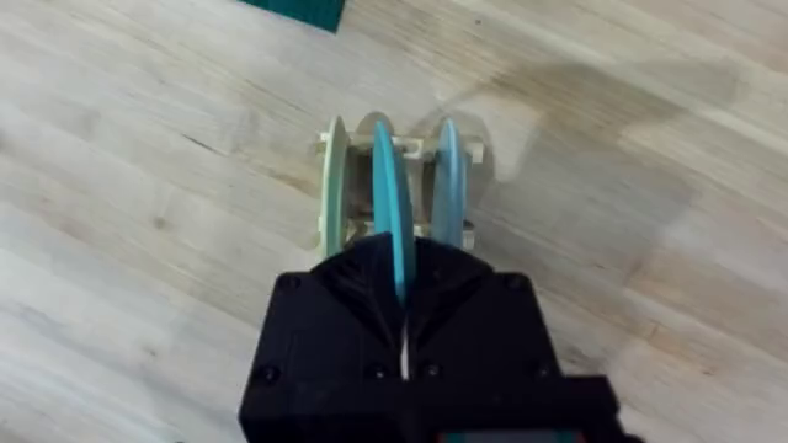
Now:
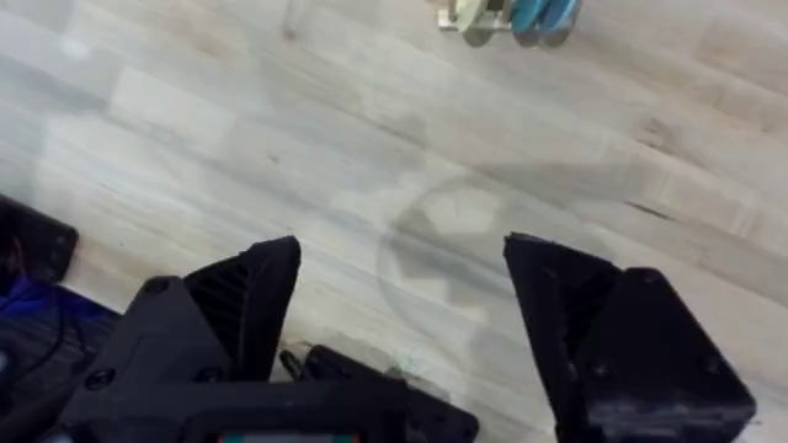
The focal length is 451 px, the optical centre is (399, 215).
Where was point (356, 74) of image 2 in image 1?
[234, 273]
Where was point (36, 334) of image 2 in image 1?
hidden
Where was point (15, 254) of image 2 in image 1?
out of view
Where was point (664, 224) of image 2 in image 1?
out of view
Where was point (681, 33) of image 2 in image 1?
[609, 259]
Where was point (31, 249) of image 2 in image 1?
out of view
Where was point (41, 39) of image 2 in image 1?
out of view
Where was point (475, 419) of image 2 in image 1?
out of view
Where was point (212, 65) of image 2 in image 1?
[80, 251]
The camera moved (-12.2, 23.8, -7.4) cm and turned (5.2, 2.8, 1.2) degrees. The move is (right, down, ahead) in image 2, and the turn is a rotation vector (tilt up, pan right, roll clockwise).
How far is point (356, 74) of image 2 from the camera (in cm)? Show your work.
Same point in image 1: (234, 273)
Lens distortion: small
Without the rotation = (234, 273) rotated by (-5.2, -2.8, -1.2) degrees = (207, 321)
Disparity in y = 321 - 74 = 247 px
Pixels from centre = 321 - 215 = 106 px
Depth = (focal length * move down - pixels from centre * move ahead) / disparity = (451 * 23.8 - 106 * (-7.4)) / 247 = (10733.8 - (-784.4)) / 247 = 11518.2 / 247 = 46.6 cm
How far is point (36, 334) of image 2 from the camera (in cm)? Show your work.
Same point in image 1: hidden, so can't triangulate
Depth: about 156.0 cm
